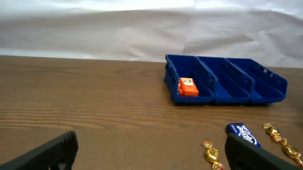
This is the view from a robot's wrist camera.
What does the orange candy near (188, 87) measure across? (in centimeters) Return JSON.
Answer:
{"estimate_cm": 4.7}
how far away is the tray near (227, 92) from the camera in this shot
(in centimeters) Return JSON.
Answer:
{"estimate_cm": 46.3}
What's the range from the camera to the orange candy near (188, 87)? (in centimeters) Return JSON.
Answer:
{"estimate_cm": 39.1}
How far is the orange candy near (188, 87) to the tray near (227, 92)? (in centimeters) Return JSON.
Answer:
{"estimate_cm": 15.7}
